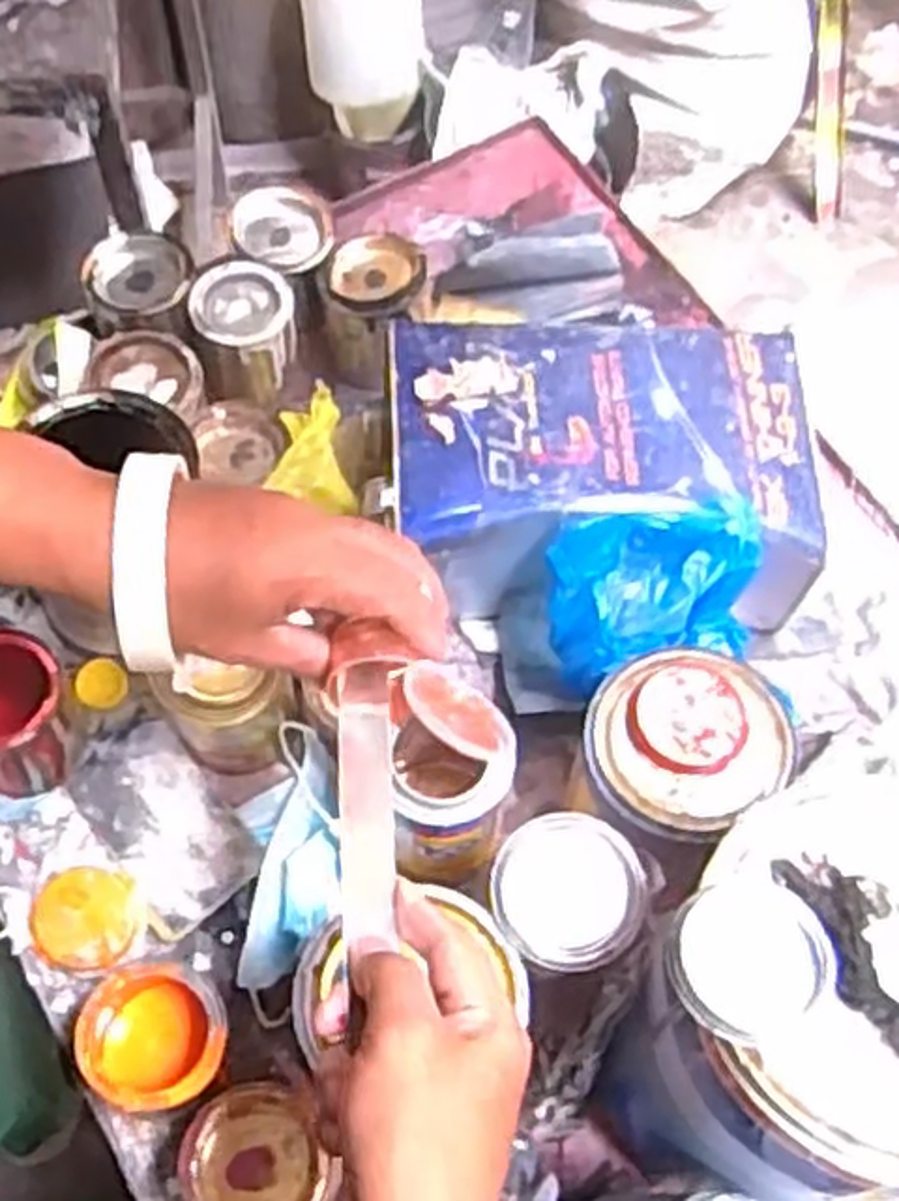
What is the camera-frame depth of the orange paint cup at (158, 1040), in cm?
63.6
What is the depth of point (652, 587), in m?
0.627
